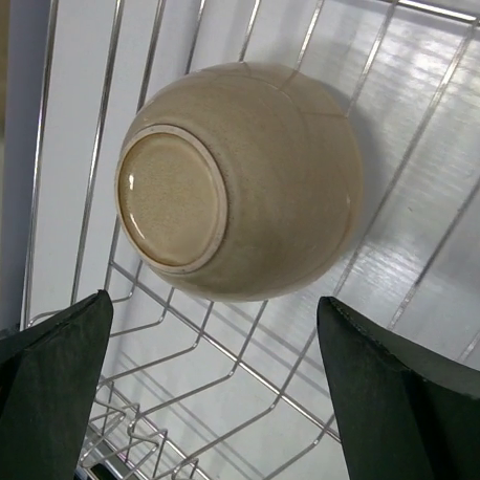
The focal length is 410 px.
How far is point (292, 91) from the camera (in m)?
0.17
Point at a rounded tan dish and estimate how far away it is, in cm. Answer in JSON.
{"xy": [238, 172], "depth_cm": 14.1}
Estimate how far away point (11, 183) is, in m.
0.40
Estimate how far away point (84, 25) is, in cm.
28.8
